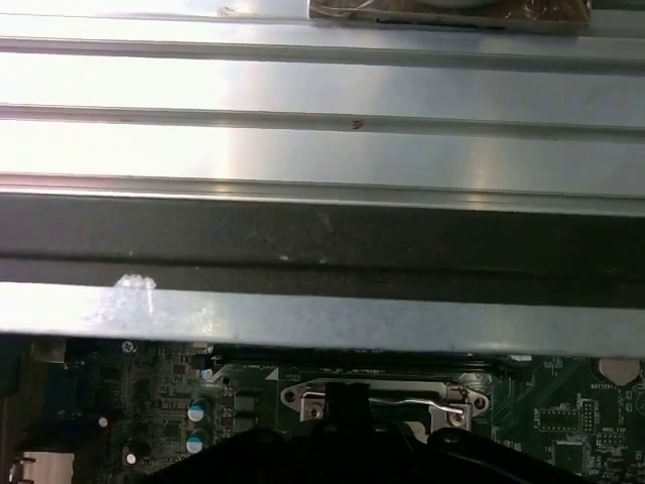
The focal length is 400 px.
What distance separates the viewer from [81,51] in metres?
0.230

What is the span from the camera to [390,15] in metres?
0.223

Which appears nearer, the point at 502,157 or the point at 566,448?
the point at 566,448

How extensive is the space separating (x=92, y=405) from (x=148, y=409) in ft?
0.092

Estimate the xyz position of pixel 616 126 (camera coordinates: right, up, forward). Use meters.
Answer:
(0.169, 0.069, 0.226)

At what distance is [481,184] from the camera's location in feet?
0.750

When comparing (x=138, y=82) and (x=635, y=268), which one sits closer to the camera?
(x=635, y=268)

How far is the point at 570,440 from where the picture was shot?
19.6 cm

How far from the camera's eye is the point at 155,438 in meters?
0.197

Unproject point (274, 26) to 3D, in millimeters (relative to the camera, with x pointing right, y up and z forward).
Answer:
(-27, 128, 232)

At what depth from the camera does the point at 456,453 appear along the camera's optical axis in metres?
0.102

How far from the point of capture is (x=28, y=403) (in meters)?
0.176

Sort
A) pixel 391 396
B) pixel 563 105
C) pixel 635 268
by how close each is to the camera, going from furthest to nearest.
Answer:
pixel 563 105
pixel 391 396
pixel 635 268

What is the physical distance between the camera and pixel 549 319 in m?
0.052

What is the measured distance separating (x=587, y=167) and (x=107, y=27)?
11.37 inches

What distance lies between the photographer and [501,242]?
51 millimetres

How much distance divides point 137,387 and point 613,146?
0.290 m

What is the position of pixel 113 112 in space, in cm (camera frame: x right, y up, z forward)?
(-12.0, 7.8, 23.0)

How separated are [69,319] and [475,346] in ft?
0.176

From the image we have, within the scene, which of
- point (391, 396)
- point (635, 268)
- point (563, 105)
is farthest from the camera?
point (563, 105)

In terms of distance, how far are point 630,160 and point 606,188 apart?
2.1 cm

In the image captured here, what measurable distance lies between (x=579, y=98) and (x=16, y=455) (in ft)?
1.095

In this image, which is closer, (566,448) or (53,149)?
(566,448)
